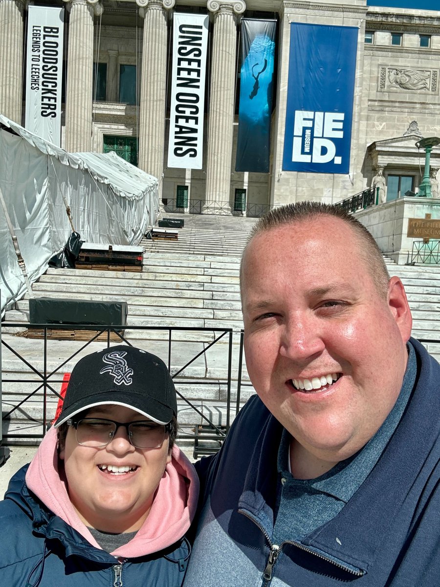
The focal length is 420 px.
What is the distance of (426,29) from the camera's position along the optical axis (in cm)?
3322

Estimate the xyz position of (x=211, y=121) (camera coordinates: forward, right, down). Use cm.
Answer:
(3045, -58, -1234)

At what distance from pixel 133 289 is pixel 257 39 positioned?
27377mm

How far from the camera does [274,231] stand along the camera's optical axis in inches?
49.9

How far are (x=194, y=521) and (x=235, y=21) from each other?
115ft

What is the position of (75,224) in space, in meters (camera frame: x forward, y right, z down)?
(12.16, -4.16, -1.97)

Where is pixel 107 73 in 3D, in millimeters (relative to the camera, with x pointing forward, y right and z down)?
(34969, -9295, -18126)

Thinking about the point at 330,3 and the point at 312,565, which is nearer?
the point at 312,565

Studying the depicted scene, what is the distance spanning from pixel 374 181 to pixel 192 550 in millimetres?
29712

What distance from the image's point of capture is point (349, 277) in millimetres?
1172

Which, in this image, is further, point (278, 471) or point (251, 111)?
point (251, 111)

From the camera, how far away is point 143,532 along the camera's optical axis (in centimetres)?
163

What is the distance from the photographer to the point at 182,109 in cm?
2859

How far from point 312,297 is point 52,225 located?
1043 cm

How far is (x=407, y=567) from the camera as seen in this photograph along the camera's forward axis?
964mm

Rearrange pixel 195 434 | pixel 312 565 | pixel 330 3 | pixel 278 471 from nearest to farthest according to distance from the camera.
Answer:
1. pixel 312 565
2. pixel 278 471
3. pixel 195 434
4. pixel 330 3

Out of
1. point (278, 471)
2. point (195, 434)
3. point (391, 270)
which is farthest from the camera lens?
point (391, 270)

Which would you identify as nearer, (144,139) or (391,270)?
(391,270)

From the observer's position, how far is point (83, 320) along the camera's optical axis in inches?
270

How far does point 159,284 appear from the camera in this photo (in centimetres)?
994

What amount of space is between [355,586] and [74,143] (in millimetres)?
32751

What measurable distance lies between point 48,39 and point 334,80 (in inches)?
769

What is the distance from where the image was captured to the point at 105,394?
159 cm
